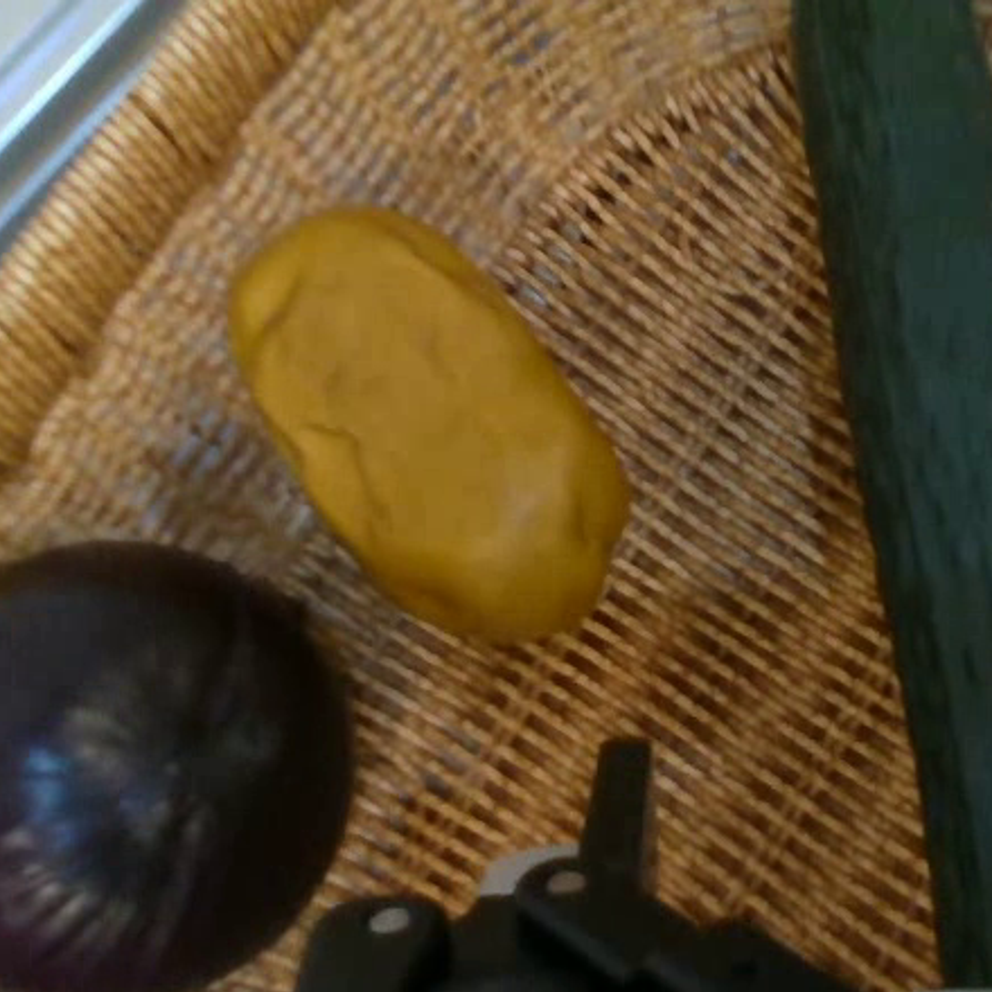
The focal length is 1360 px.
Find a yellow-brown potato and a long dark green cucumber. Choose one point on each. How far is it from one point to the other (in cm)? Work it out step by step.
Yellow-brown potato: at (427, 427), depth ≈ 23.8 cm
Long dark green cucumber: at (981, 567), depth ≈ 21.8 cm
Offset in the image plane ≈ 9.6 cm
Depth offset = 23.8 - 21.8 = 2.0 cm
Straight-line distance = √(offset in the image plane² + depth offset²) = √(9.6² + 2.0²) = 9.8 cm
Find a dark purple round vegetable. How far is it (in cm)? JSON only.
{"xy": [134, 765], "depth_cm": 22.0}
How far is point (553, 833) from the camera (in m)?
0.27
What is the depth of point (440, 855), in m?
0.28
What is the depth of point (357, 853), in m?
0.28
